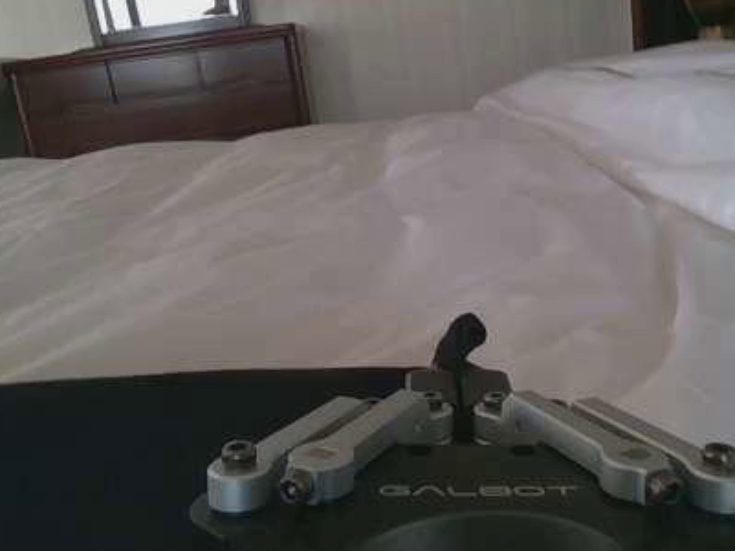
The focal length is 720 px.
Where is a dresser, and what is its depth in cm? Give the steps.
Pixel: (230, 83)
Edge pixels: (19, 113), (302, 74)
Apparent size = √((302 - 19)² + (113 - 74)²) = 286 px
Physical size ≈ 113.7 cm
Depth = focal length · physical size / apparent size = 720 · 113.7 / 286 = 286.2 cm
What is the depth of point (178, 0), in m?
3.237
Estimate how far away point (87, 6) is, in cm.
315.2
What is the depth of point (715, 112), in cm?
66.2
